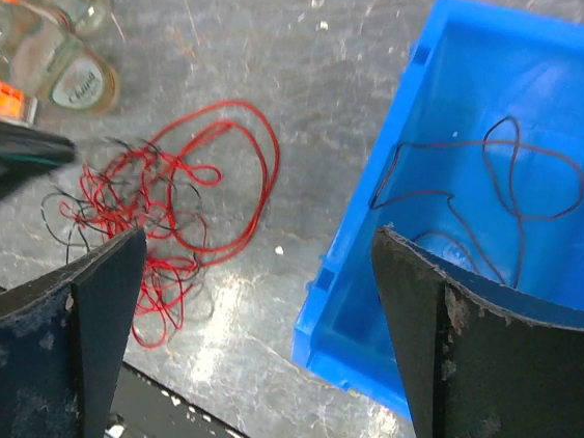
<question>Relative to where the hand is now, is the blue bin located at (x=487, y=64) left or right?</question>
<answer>The answer is right.</answer>
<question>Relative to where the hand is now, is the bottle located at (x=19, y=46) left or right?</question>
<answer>The answer is left.</answer>
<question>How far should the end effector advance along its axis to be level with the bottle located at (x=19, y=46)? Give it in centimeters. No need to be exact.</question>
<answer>20 centimeters from the fingertips.</answer>
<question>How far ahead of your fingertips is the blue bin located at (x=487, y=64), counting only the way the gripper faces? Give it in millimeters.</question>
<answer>130 millimeters ahead.</answer>
